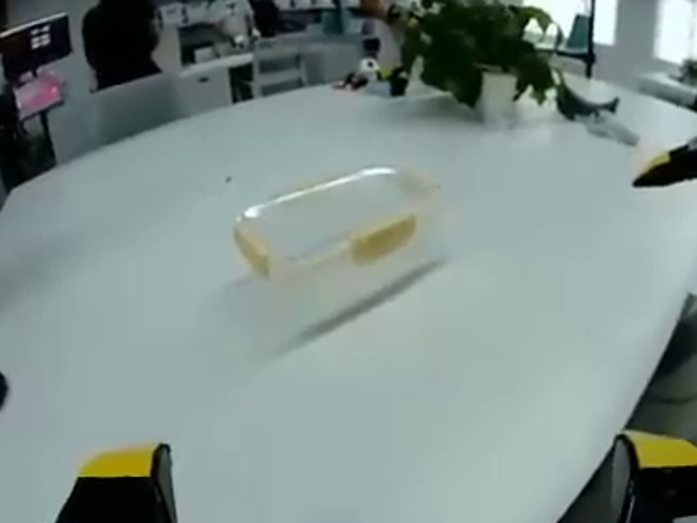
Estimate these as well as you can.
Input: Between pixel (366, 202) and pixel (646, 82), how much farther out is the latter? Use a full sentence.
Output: How much farther pixel (646, 82) is than pixel (366, 202) from the camera: 226.9 centimeters.
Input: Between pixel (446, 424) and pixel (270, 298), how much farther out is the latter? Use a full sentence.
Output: How much farther pixel (270, 298) is than pixel (446, 424) from the camera: 11.9 centimeters.
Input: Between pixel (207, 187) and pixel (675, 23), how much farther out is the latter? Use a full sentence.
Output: How much farther pixel (675, 23) is than pixel (207, 187) from the camera: 211.4 centimeters.
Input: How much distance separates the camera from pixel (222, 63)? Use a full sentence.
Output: Pixel (222, 63) has a depth from the camera of 257.1 centimeters.
